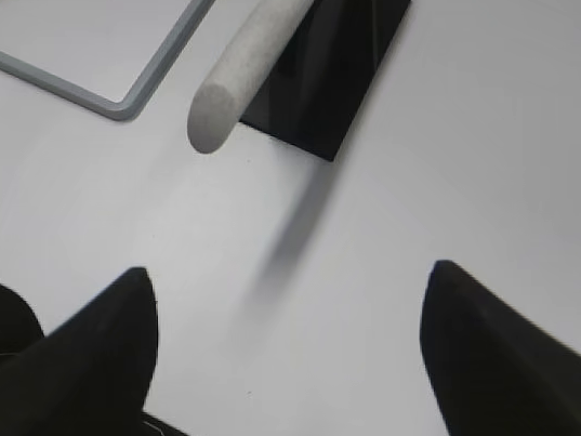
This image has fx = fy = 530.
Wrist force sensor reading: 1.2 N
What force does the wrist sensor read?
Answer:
The wrist sensor reads 1.2 N.
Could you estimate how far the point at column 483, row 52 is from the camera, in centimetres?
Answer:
38.7 cm
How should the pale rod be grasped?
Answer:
Grip it gently across its sides.
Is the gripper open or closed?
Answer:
The gripper is open.
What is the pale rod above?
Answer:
A flat black object.
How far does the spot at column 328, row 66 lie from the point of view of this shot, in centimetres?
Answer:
33.8 cm
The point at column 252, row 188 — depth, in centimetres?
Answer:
34.2 cm
